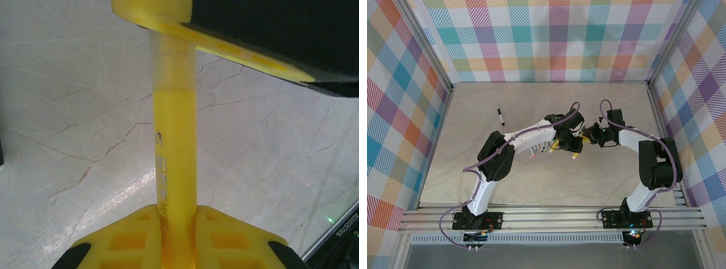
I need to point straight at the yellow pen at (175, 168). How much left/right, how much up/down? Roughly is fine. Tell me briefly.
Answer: 0 cm left and 3 cm up.
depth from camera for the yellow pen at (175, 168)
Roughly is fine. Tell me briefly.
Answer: Maybe 8 cm.
